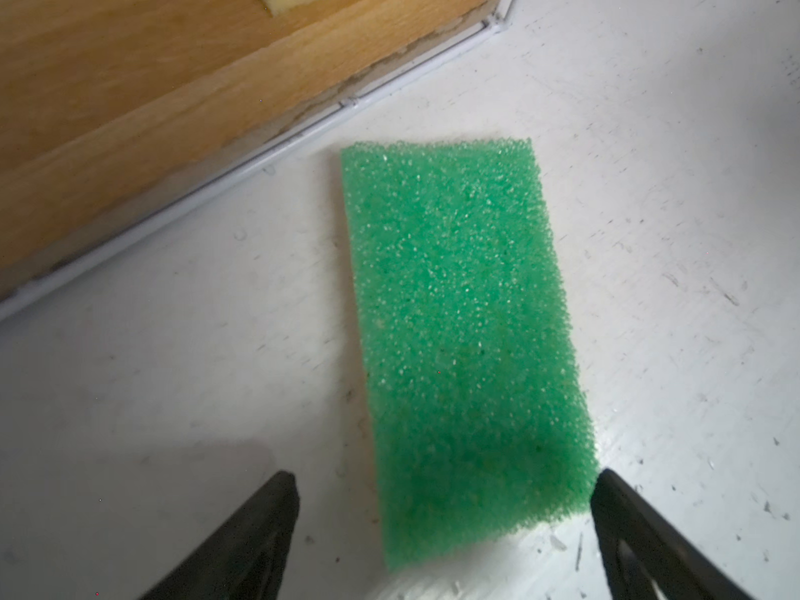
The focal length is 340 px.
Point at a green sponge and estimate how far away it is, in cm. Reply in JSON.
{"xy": [476, 401], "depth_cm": 10.9}
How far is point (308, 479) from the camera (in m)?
0.106
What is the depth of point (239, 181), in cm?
11.6
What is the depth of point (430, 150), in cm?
12.7
